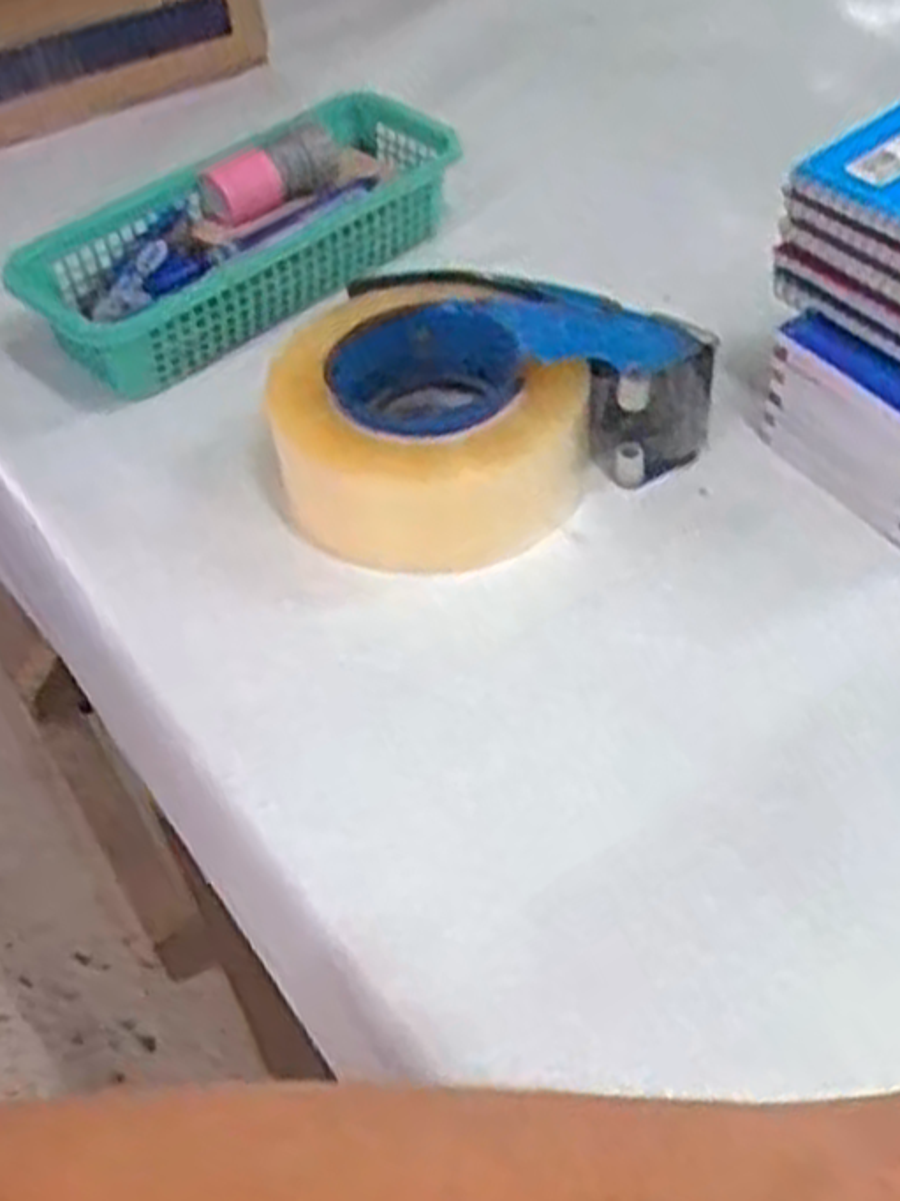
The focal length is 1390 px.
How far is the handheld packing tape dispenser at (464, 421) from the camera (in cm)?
59.0
